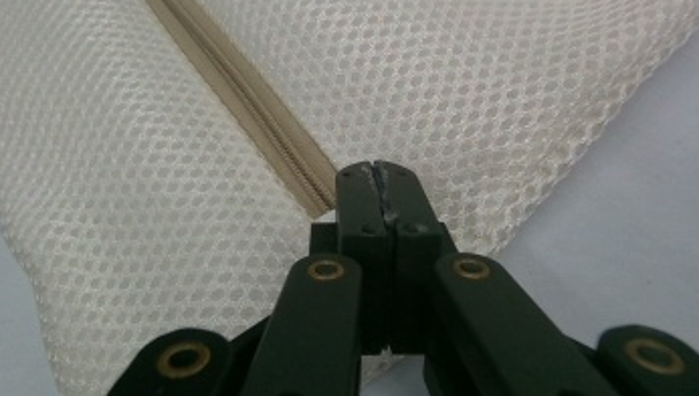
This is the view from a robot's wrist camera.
At which pixel can you see the zipper, and how far away, in centimeters?
Answer: (223, 75), 12 centimeters
